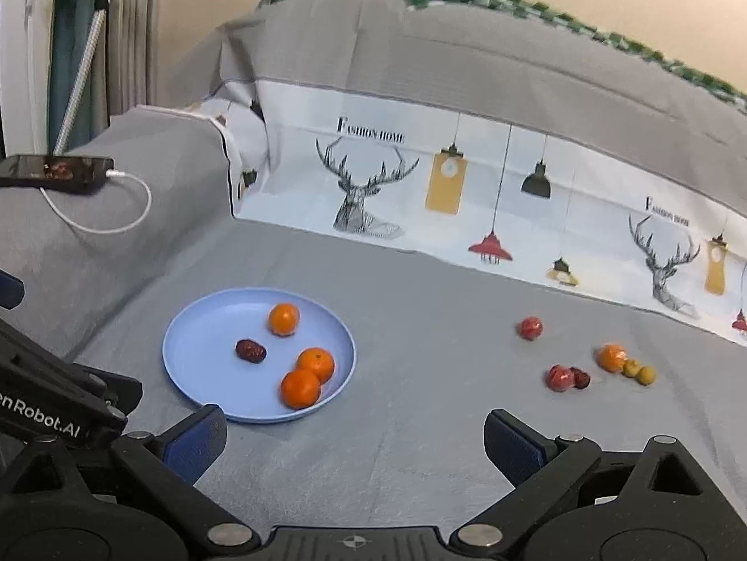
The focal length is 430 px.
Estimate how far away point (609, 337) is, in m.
0.568
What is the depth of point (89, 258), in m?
0.384
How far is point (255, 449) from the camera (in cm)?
35.4
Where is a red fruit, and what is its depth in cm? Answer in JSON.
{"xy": [531, 327], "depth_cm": 53.2}
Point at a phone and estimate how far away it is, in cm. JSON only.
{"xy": [77, 175], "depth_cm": 37.8}
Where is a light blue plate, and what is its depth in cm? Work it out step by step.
Position in the image: (204, 365)
Opposite edges: (163, 356), (355, 356)
Apparent size = 355 - 163 = 192 px
Actual size ≈ 19.9 cm
Distance = focal length * actual size / apparent size = 430 * 19.9 / 192 = 44.6 cm
